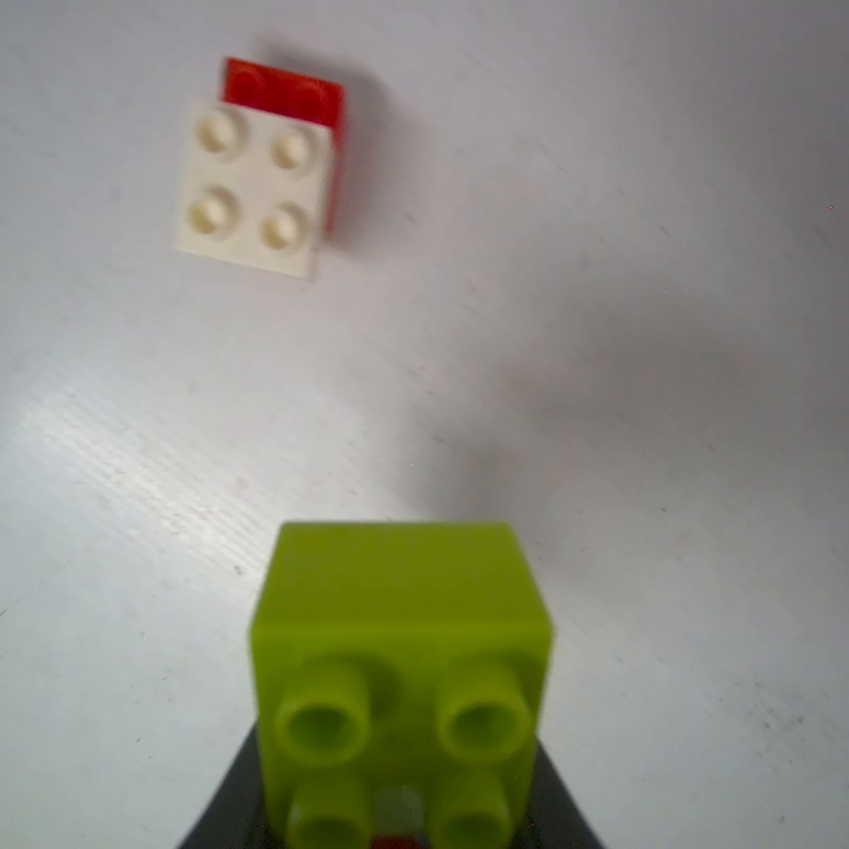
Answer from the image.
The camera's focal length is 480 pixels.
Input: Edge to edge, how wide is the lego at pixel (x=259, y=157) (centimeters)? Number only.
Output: 3.2
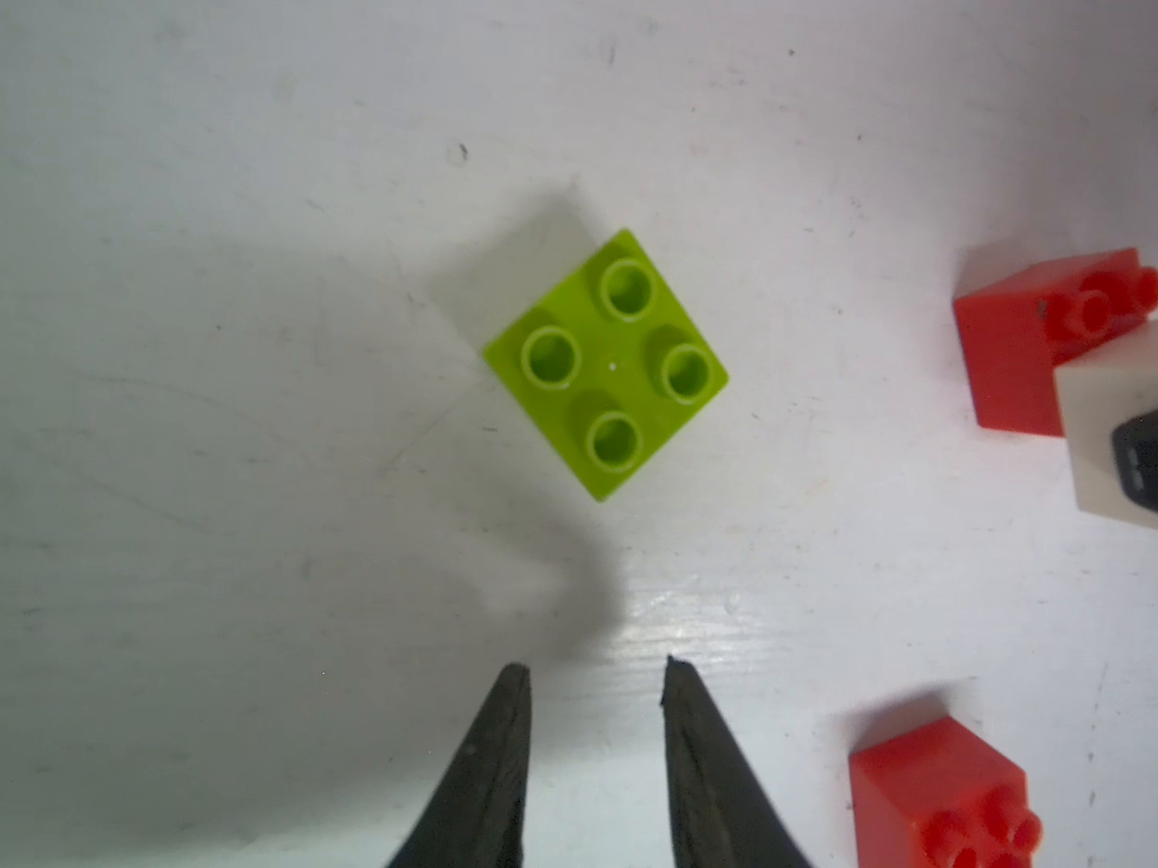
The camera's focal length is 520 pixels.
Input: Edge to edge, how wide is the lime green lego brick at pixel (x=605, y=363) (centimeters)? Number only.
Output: 3.1
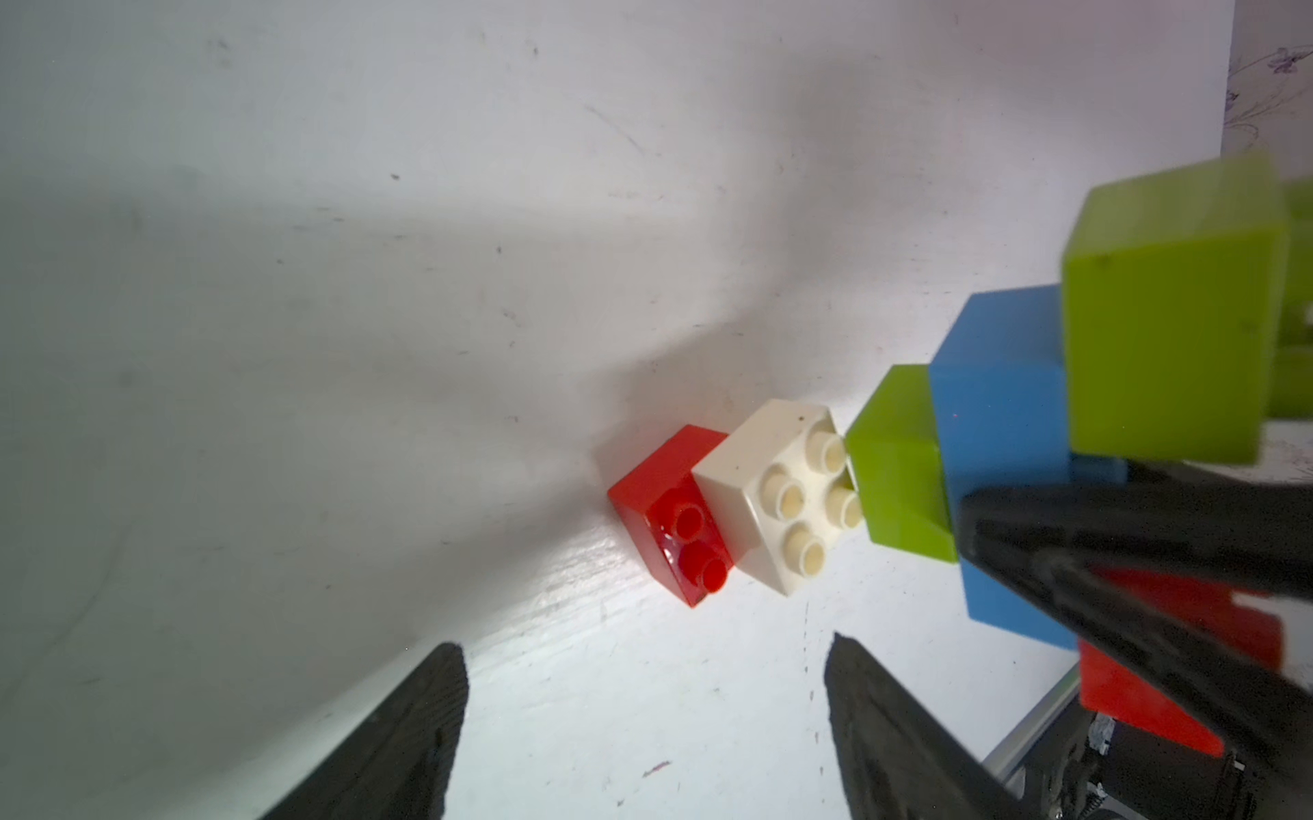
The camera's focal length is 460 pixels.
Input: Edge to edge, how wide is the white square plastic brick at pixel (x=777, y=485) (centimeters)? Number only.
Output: 3.3
